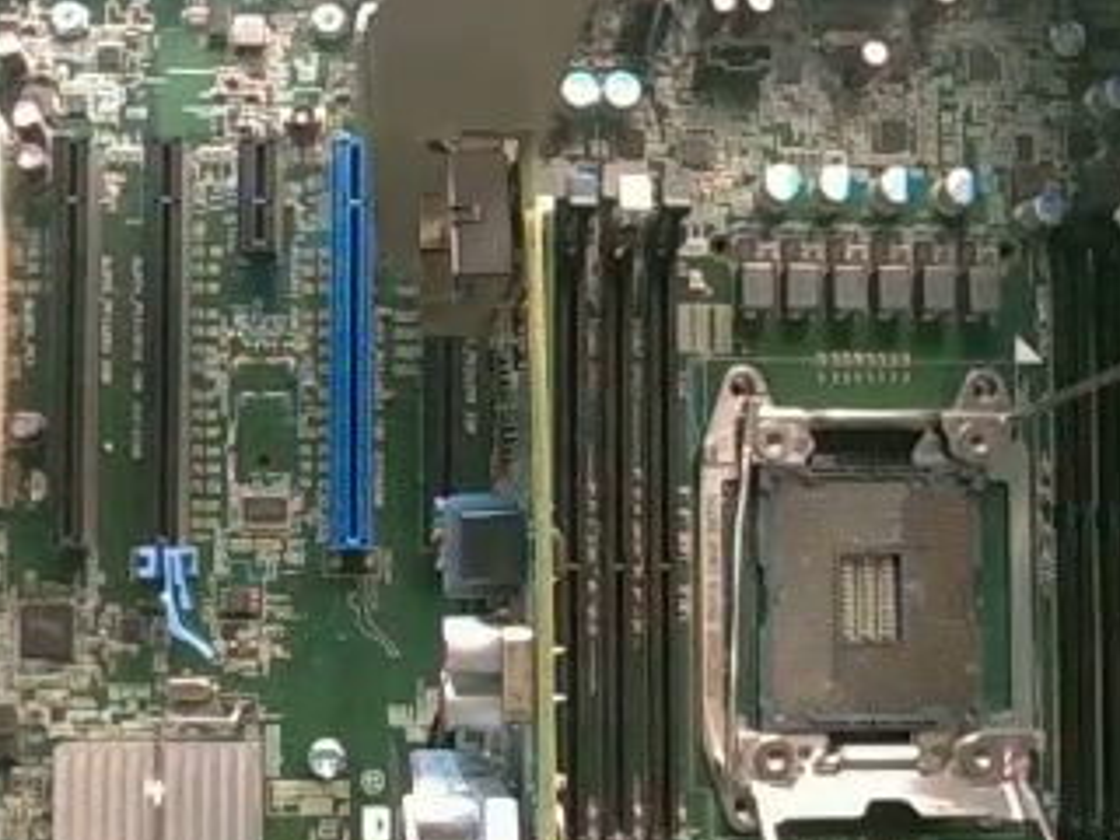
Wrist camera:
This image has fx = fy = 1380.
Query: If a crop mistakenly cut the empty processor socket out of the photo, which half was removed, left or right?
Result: right
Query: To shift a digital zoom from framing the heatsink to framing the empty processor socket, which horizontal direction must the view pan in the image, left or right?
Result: right
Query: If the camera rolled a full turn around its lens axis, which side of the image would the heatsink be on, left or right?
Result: left
